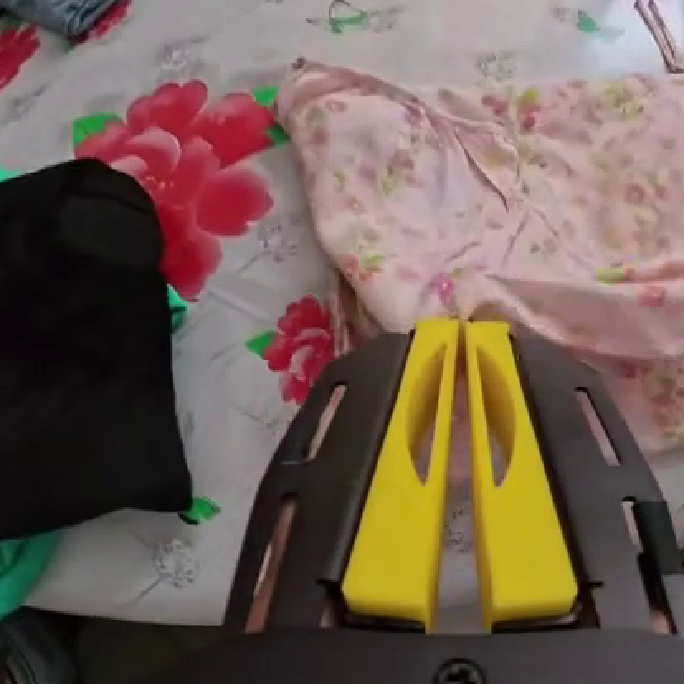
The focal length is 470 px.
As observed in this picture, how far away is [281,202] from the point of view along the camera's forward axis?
0.341 meters

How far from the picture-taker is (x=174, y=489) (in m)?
0.272

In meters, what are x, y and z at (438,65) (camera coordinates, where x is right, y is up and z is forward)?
(0.072, 0.239, 0.352)

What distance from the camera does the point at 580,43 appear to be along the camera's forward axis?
13.48 inches

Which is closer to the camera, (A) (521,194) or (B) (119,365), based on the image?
(B) (119,365)

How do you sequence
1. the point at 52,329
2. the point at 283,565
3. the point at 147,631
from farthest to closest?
the point at 147,631 → the point at 52,329 → the point at 283,565

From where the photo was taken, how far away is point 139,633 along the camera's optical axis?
735 mm

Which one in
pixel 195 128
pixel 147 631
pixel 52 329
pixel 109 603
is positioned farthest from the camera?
pixel 147 631

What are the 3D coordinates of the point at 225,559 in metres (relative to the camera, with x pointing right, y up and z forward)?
(-0.082, -0.140, 0.290)

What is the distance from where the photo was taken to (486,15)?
361 mm

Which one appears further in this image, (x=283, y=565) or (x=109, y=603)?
(x=109, y=603)

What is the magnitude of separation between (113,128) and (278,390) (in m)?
0.290

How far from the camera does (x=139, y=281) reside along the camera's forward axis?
277 millimetres

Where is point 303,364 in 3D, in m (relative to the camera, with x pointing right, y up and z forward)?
(-0.026, -0.014, 0.311)

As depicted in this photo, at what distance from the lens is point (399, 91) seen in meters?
0.330

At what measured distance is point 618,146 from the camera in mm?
306

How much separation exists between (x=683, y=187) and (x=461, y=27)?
249 millimetres

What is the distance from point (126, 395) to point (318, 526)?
221 millimetres

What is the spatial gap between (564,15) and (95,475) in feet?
1.765

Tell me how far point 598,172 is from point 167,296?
1.064 feet

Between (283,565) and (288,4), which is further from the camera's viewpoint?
(288,4)

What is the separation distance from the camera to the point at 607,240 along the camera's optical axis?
29.3cm

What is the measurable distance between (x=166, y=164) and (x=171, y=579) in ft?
1.017
